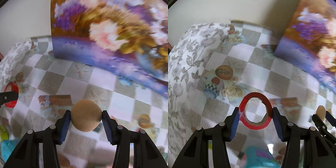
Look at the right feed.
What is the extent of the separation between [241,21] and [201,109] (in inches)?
11.40

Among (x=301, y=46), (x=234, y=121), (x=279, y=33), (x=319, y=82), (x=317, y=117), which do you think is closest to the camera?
(x=234, y=121)

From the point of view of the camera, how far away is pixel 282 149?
164mm

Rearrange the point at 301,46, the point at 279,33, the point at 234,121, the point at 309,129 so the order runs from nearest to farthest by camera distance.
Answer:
1. the point at 309,129
2. the point at 234,121
3. the point at 301,46
4. the point at 279,33

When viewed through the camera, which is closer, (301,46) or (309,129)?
(309,129)

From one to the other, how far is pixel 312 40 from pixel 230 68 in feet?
0.766

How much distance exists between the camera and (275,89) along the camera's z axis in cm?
20.5

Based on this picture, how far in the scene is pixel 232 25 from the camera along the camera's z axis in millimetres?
223

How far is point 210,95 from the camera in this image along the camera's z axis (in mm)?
187

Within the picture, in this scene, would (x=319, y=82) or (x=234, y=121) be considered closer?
(x=234, y=121)

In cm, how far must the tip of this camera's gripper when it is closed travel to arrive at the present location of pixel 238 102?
7.2

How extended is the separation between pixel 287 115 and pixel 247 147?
14.3 centimetres

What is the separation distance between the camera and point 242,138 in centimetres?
16.8

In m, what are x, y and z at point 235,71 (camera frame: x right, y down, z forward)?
(-0.043, -0.034, 0.208)

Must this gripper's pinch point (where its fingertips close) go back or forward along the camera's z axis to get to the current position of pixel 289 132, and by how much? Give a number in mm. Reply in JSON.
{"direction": "back", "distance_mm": 67}

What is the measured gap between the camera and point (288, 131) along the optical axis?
0.062 meters

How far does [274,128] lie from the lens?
0.180 m

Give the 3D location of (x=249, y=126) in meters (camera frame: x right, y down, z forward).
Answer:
(-0.004, 0.064, 0.108)

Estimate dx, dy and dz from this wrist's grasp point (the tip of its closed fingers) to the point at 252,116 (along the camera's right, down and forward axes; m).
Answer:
(-0.006, 0.038, 0.056)

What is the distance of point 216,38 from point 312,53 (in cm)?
31.5

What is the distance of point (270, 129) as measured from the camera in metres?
0.179

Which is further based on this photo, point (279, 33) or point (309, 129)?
point (279, 33)

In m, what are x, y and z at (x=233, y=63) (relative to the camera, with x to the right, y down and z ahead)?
(-0.052, -0.058, 0.213)

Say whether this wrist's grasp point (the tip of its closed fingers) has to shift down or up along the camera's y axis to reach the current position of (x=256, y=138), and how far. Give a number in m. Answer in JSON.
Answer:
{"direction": "down", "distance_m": 0.098}

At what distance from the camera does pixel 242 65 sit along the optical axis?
0.701ft

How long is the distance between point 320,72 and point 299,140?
26.1cm

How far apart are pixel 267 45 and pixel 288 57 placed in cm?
7.9
